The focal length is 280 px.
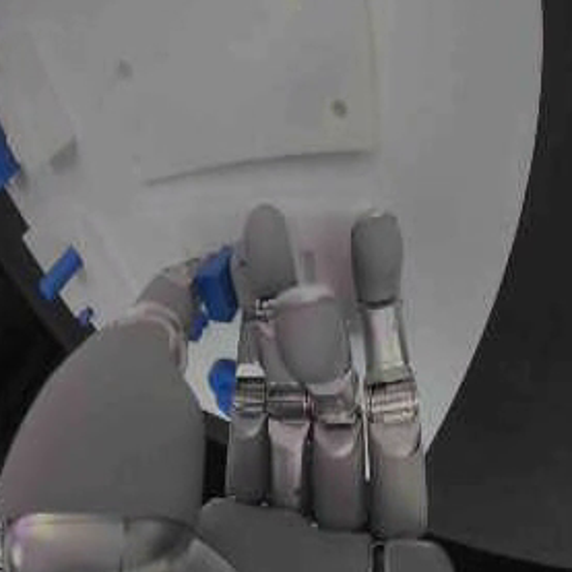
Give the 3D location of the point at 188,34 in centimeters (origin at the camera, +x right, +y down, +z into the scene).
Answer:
(-2.8, -6.8, 7.7)

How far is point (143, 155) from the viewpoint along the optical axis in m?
0.11

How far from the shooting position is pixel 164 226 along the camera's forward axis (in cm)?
14.2

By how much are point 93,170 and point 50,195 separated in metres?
0.08

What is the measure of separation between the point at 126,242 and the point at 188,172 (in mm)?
78

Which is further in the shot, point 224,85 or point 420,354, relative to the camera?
point 420,354

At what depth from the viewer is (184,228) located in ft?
0.45

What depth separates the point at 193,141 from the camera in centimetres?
10.1

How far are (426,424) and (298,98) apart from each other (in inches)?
6.17

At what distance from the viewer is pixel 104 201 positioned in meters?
0.15

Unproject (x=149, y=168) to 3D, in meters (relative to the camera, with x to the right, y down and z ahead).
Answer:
(-0.060, -0.045, 0.115)

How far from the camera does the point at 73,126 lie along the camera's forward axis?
12.0 centimetres

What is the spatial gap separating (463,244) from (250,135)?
0.08 metres

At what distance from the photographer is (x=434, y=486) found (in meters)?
0.20

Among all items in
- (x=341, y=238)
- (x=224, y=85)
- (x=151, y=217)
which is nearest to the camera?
(x=224, y=85)

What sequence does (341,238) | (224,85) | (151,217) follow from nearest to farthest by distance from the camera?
(224,85) → (341,238) → (151,217)

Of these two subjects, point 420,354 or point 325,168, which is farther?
point 420,354

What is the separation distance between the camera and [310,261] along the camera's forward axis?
119 millimetres

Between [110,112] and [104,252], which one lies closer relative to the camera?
[110,112]

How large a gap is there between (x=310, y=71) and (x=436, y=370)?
0.388 ft

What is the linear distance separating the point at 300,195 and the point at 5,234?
462 millimetres

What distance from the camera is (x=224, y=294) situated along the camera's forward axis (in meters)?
0.12

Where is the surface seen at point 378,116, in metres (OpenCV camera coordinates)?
(0.030, -0.043, 0.083)
